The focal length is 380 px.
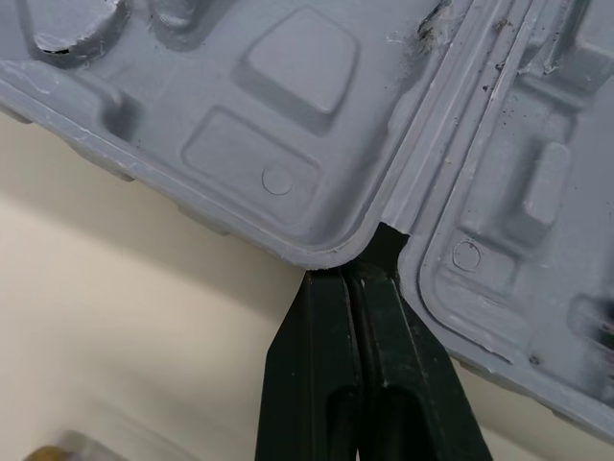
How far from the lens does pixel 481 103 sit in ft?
0.335

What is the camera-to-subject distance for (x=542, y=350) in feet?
0.306

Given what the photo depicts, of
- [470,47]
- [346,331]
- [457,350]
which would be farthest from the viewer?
[470,47]

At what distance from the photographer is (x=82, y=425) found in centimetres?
9.6

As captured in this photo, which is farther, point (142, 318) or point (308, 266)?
point (142, 318)

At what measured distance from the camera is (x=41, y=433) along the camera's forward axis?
0.309 feet

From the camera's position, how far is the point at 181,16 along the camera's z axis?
3.97 inches

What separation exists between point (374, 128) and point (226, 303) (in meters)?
0.064

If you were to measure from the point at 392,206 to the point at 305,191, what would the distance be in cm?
2.6

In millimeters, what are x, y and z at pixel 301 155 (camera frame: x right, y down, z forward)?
(-3, -21, 104)

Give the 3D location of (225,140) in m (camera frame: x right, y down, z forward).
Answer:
(-0.023, -0.024, 0.100)

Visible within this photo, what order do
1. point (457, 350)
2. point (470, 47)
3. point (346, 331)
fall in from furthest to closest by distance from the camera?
point (470, 47), point (457, 350), point (346, 331)

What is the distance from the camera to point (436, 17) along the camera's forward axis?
109 millimetres

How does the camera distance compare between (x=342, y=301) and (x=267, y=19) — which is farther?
(x=267, y=19)

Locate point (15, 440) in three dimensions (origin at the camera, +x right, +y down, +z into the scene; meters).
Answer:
(-0.074, 0.052, 0.092)

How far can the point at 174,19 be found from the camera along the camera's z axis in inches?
3.95

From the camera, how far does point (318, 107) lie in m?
0.108

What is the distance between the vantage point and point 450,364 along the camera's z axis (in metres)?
0.062

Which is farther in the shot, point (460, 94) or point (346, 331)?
point (460, 94)

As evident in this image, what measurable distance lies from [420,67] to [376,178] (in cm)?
3.8

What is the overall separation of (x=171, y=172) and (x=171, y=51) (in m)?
0.041

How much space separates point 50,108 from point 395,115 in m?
0.079

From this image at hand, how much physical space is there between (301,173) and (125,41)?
5.8cm
